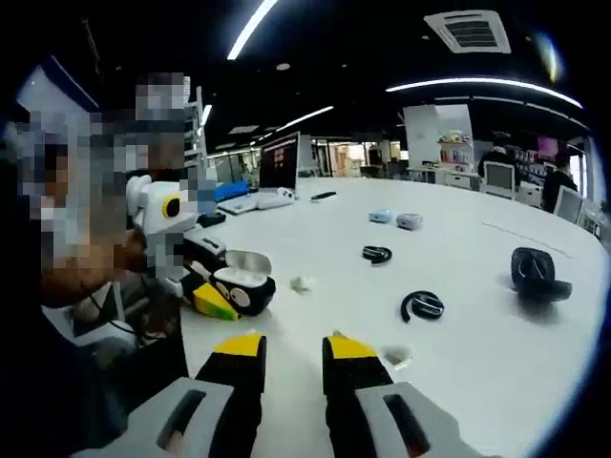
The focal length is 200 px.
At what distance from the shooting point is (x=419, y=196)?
24.27 inches

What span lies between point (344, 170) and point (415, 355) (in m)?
5.731

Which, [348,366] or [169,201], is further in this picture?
[169,201]

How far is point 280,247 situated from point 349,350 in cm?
26.0

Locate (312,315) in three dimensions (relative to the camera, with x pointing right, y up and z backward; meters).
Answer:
(0.014, -0.069, -0.180)

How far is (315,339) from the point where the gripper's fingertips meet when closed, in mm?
35

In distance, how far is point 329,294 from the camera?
0.677ft

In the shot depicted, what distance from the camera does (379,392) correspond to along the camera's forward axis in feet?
0.166

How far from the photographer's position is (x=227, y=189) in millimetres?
1113

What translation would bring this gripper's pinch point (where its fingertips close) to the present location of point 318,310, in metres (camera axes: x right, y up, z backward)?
(0.008, -0.011, -0.057)

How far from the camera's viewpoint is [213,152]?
5259mm

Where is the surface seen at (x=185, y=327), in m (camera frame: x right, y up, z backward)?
(-0.116, -0.089, -0.172)

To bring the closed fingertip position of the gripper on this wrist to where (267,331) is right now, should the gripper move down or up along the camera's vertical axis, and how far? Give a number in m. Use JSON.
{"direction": "down", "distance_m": 0.025}

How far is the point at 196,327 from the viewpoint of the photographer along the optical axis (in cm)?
17.2

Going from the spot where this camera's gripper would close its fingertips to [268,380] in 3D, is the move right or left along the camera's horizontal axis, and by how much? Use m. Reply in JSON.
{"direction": "left", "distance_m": 0.032}

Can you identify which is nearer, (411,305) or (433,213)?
(411,305)

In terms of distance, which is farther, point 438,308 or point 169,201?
point 169,201

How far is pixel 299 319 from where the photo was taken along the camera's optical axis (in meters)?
0.177

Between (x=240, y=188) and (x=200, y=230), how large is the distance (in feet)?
3.180

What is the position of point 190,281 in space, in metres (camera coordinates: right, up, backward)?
(-0.110, -0.040, -0.183)

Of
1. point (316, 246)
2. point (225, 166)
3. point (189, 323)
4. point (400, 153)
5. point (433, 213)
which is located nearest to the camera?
point (189, 323)

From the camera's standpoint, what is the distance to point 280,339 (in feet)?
0.511

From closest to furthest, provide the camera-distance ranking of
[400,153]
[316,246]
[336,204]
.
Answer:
[316,246] < [336,204] < [400,153]

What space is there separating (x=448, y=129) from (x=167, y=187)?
4.297m

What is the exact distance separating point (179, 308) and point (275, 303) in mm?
121

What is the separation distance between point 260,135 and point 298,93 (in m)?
2.145

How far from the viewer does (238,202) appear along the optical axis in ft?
2.601
